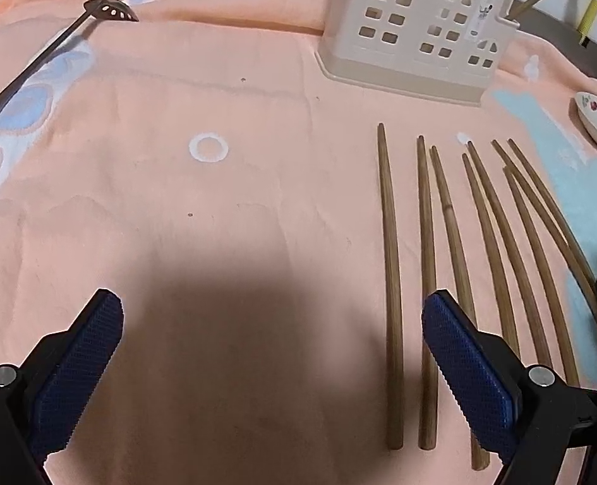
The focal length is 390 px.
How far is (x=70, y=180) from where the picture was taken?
0.193 meters

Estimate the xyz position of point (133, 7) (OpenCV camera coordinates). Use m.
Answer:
(-0.172, -0.241, 0.325)

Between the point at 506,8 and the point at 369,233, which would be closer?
the point at 369,233

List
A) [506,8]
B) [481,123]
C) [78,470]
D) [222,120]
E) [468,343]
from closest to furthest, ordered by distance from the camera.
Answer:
[468,343] → [78,470] → [222,120] → [506,8] → [481,123]

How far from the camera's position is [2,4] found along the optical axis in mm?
284

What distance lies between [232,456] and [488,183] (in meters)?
0.267

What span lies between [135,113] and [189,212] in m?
0.091

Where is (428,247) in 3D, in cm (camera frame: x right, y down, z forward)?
(7.9, 0.4, 22.8)

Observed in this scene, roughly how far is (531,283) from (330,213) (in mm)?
151

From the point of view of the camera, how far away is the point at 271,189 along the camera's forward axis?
0.230 meters

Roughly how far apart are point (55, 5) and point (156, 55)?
0.571 ft

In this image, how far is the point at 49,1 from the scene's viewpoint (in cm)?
30.3

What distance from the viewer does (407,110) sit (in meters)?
0.332

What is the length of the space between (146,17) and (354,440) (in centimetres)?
39.6

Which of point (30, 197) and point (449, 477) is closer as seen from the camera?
point (449, 477)

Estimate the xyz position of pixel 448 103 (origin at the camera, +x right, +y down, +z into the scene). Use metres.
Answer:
(0.160, -0.141, 0.368)

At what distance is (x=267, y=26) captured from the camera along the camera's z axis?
1.215ft

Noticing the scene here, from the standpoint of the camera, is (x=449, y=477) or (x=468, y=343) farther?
(x=449, y=477)

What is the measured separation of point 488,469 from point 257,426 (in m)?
0.115

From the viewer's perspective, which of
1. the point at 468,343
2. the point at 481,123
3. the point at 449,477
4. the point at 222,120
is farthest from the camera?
the point at 481,123

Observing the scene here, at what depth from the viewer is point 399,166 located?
276 millimetres

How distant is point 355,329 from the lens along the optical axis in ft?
0.612

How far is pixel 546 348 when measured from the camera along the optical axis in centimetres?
19.9
